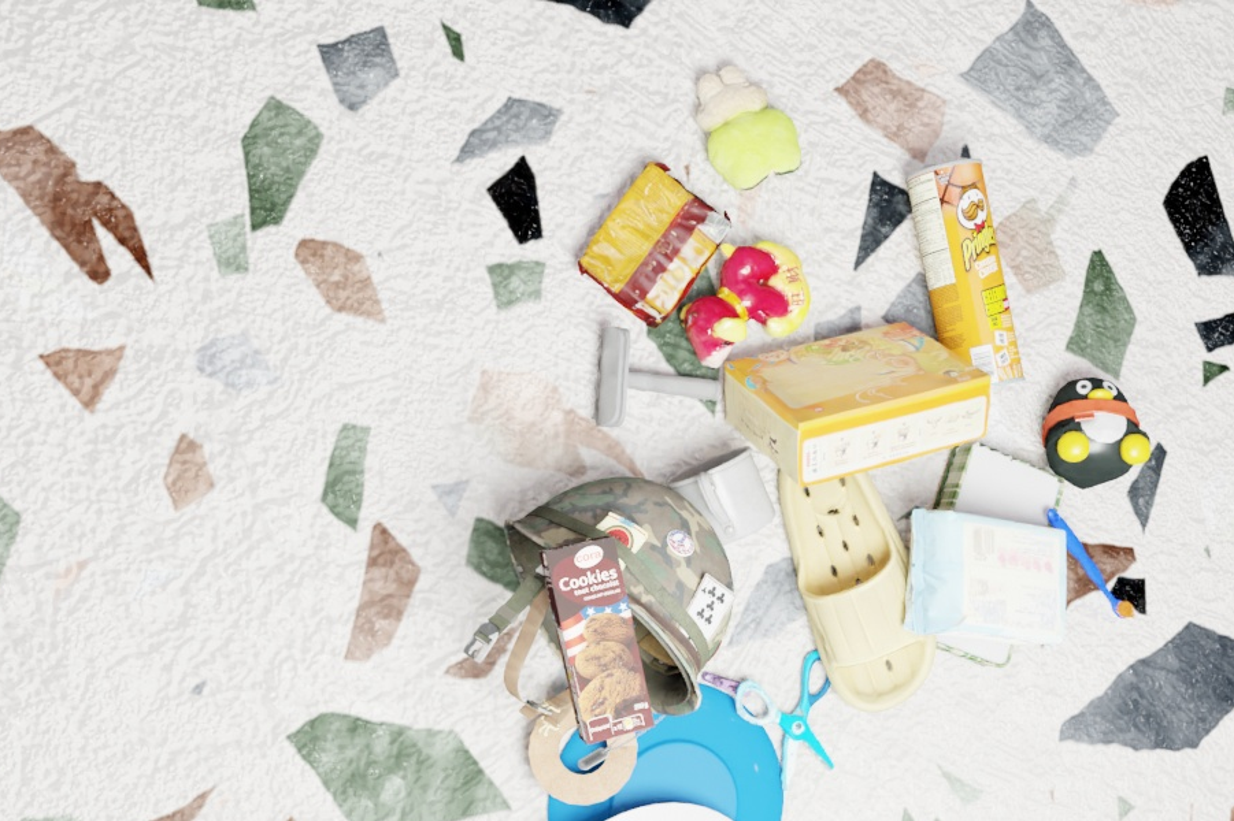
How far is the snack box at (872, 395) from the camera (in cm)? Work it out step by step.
Edge pixels: (737, 430), (986, 373)
True size across the view: about 23.1 cm
Apparent size = sqrt((986 - 737)^2 + (430 - 373)^2) = 255 px
Focal length: about 1260 px
Distance from the camera = focal length * true size / apparent size = 1260 * 23.1 / 255 = 114.1 cm
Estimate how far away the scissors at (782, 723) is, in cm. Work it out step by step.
Edge pixels: (739, 684), (786, 791)
True size across the view: about 10.9 cm
Apparent size = sqrt((786 - 739)^2 + (791 - 684)^2) = 117 px
Distance from the camera = focal length * true size / apparent size = 1260 * 10.9 / 117 = 117.4 cm
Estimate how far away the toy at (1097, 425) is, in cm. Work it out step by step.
Edge pixels: (1094, 376), (1094, 486)
True size across the view: about 11.0 cm
Apparent size = 486 - 376 = 110 px
Distance from the camera = focal length * true size / apparent size = 1260 * 11.0 / 110 = 126.0 cm
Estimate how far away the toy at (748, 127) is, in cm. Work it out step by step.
Edge pixels: (719, 68), (765, 179)
True size across the view: about 11.2 cm
Apparent size = sqrt((765 - 719)^2 + (179 - 68)^2) = 120 px
Distance from the camera = focal length * true size / apparent size = 1260 * 11.2 / 120 = 117.6 cm
